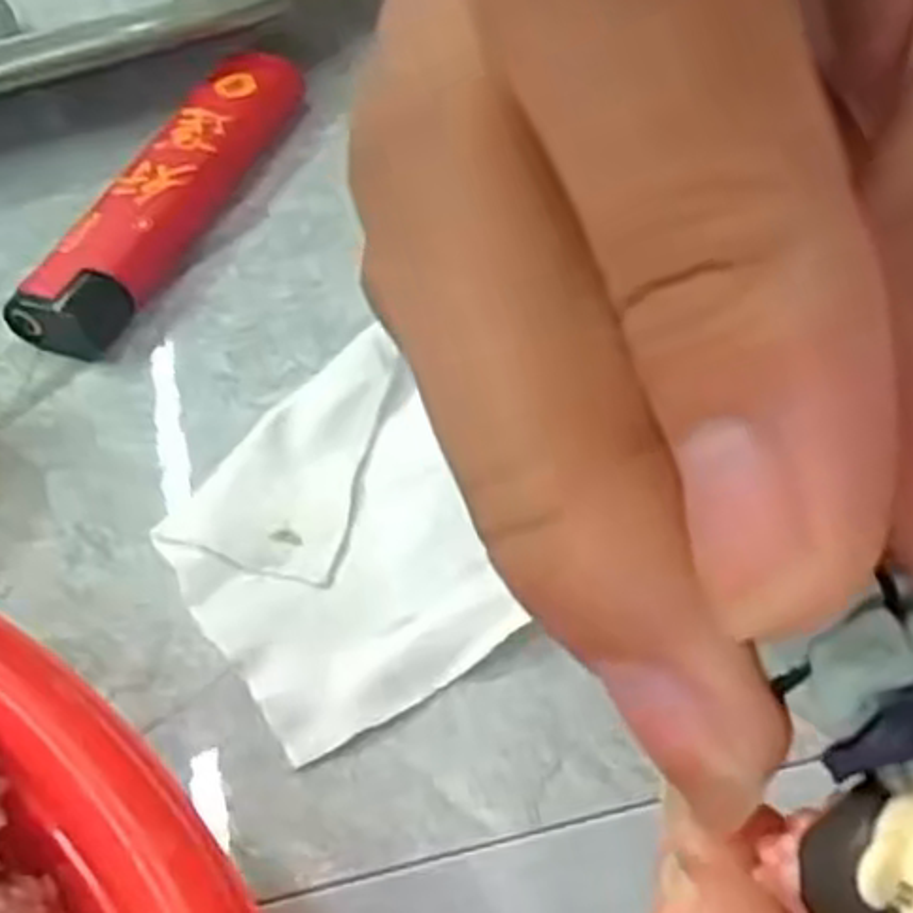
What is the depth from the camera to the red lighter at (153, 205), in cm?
22.5
